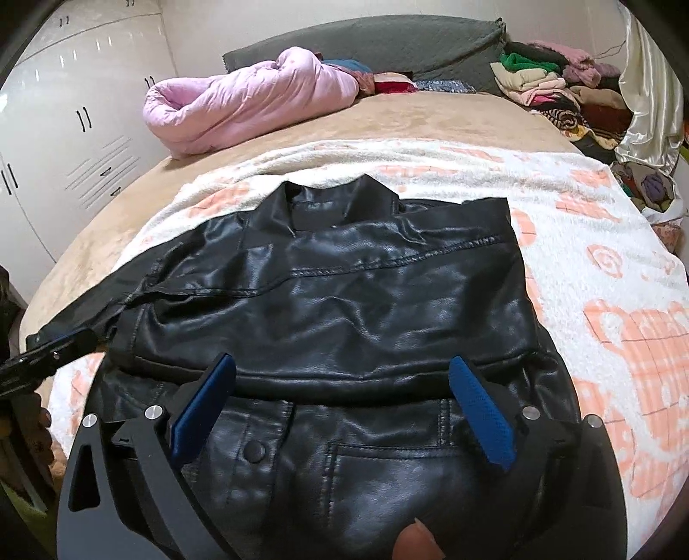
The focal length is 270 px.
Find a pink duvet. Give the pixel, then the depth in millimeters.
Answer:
(249, 103), 744 millimeters

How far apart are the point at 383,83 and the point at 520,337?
5.284ft

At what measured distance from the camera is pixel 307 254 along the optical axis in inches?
9.75

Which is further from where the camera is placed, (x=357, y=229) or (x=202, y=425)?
(x=357, y=229)

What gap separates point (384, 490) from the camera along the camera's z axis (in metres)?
0.12

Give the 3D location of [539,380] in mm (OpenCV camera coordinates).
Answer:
(139, 69, 138)

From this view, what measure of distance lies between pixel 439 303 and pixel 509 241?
3.91 inches

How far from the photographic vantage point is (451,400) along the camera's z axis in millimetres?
158

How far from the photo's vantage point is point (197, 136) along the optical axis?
0.81 m

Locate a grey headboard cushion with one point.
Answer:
(387, 38)

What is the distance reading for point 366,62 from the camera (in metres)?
1.35

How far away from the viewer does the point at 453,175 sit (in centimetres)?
36.5

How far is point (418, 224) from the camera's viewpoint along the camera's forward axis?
24.3 centimetres

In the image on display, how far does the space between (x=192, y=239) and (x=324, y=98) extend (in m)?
0.89

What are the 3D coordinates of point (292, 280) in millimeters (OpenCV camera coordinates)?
(-46, -2, 236)

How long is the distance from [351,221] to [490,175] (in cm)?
26.4

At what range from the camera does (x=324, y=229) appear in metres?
0.28

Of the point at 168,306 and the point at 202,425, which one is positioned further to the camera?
the point at 168,306

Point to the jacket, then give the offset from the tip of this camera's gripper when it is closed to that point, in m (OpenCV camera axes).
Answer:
(344, 301), offset (0.001, -0.021, 0.083)

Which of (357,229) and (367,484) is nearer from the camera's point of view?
(367,484)
